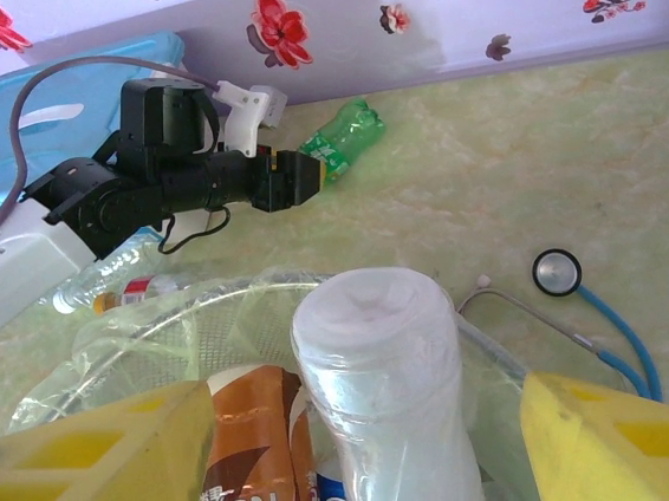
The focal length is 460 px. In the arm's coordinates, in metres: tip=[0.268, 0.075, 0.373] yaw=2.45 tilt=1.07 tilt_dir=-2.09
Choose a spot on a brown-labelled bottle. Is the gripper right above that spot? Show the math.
Brown-labelled bottle: at (254, 430)
Where the gripper would land: (429, 448)
Gap right in the picture: about -0.094 m
Gap up in the picture: about 0.020 m
Picture right, in the arm's axes = (cos(yaw), sin(yaw)) = (cos(2.45), sin(2.45)) = (-0.770, 0.638)
Picture up, in the arm's axes = (-sin(yaw), cos(yaw)) = (-0.638, -0.770)
Move = gap right * picture right + gap up * picture up = -0.094 * (-0.770, 0.638) + 0.020 * (-0.638, -0.770) = (0.060, -0.075) m
Goal = tip + move = (0.268, 0.075) + (0.060, -0.075) = (0.328, 0.000) m
Length of the move = sqrt(0.060^2 + (-0.075)^2) = 0.096 m
Lined up (within 0.02 m)? 0.096 >= 0.02, so no
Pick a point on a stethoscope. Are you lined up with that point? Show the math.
Stethoscope: at (567, 288)
Where the gripper would land: (429, 448)
Gap right in the picture: about 0.097 m
Gap up in the picture: about 0.168 m
Picture right, in the arm's axes = (cos(yaw), sin(yaw)) = (cos(2.45), sin(2.45)) = (-0.770, 0.638)
Picture up, in the arm's axes = (-sin(yaw), cos(yaw)) = (-0.638, -0.770)
Move = gap right * picture right + gap up * picture up = 0.097 * (-0.770, 0.638) + 0.168 * (-0.638, -0.770) = (-0.182, -0.067) m
Goal = tip + move = (0.268, 0.075) + (-0.182, -0.067) = (0.086, 0.008) m
Length of the move = sqrt((-0.182)^2 + (-0.067)^2) = 0.194 m
Lined up (within 0.02 m)? 0.194 >= 0.02, so no
